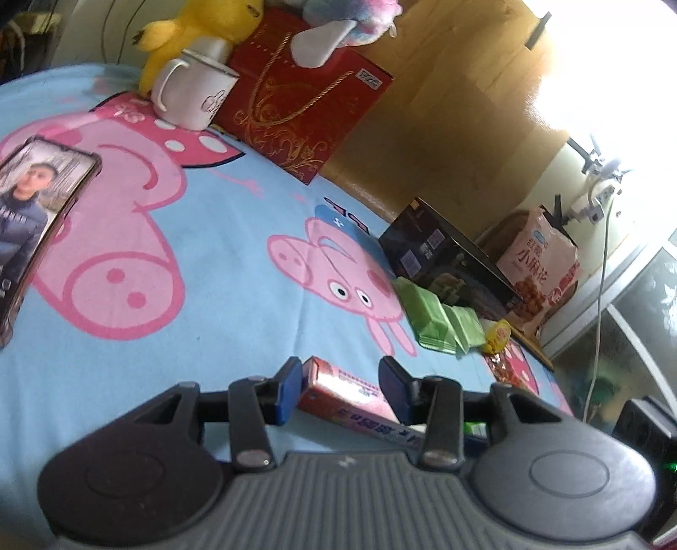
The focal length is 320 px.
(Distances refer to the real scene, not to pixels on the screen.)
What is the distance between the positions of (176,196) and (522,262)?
0.618 meters

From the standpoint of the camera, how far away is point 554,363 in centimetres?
76.6

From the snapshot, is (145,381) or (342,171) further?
(342,171)

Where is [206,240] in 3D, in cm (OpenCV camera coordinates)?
(-9.7, -3.5, 20.2)

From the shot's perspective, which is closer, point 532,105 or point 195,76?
point 195,76

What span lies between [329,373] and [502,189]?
22.08 inches

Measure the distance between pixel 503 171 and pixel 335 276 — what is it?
1.485 feet

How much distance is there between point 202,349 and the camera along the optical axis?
0.481ft

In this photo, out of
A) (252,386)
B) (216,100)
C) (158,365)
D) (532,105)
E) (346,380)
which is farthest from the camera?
(532,105)

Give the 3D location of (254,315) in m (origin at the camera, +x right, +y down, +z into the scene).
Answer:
(-0.056, 0.015, 0.187)

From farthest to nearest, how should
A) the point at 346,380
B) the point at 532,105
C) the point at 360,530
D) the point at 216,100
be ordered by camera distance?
the point at 532,105 > the point at 216,100 > the point at 346,380 > the point at 360,530

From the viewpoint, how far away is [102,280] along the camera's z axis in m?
0.126

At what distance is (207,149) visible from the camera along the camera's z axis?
299mm

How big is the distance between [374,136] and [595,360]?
632mm

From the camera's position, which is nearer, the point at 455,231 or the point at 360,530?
the point at 360,530

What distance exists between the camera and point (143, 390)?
4.36 inches

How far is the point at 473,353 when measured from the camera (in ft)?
1.217

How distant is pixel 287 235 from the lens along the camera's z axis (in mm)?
278

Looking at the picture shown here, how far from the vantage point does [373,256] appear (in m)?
0.379

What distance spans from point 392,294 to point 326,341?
0.463 feet

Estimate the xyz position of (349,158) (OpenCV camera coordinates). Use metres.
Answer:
(0.006, -0.236, 0.528)

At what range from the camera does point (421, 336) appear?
0.297 m

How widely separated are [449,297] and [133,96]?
476 millimetres
